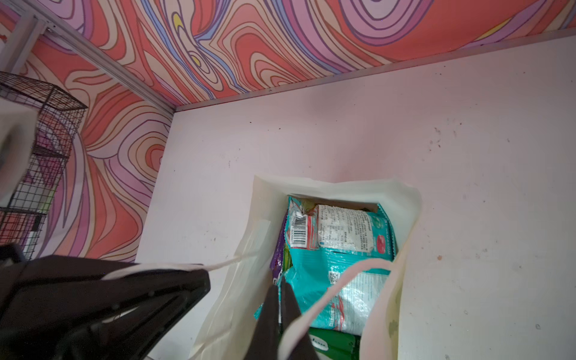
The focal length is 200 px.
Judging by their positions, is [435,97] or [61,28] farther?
[61,28]

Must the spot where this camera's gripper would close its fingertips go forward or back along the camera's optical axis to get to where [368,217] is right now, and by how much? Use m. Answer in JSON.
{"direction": "forward", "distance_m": 0.149}

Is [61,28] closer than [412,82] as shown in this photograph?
No

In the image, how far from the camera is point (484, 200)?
34.7cm

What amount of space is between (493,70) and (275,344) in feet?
1.955

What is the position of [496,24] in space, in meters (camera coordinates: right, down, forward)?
(0.435, -0.286, 0.400)

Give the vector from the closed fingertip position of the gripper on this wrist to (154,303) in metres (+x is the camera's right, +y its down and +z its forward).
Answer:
(-0.074, 0.018, 0.024)

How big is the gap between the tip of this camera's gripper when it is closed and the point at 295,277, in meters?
0.141

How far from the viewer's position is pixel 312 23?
0.452 meters

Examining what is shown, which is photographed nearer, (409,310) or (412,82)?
(409,310)

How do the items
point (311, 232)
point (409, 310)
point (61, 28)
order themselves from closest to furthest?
point (311, 232) < point (409, 310) < point (61, 28)

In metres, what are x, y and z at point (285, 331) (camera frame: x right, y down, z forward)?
(0.002, 0.047, 0.067)

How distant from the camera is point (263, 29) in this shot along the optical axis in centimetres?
48.1

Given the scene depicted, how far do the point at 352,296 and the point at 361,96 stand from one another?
42.7 cm

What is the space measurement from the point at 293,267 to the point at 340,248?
6.1cm

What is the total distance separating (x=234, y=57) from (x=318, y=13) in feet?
0.804

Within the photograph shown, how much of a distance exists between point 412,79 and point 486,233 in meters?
0.322

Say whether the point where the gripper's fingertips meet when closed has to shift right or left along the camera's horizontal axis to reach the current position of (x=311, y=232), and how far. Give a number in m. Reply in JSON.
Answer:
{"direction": "right", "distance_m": 0.040}

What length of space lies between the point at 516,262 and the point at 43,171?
971mm

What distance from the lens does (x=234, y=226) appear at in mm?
533

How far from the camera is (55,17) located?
1.663 feet

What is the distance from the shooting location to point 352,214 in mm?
250

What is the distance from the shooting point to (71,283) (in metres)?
0.090

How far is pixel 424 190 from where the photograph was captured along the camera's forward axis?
38.6 centimetres

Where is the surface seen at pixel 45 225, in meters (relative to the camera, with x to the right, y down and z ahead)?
(-0.595, 0.109, 0.513)

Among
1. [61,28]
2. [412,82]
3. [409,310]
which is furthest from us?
[61,28]

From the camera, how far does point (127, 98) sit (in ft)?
2.241
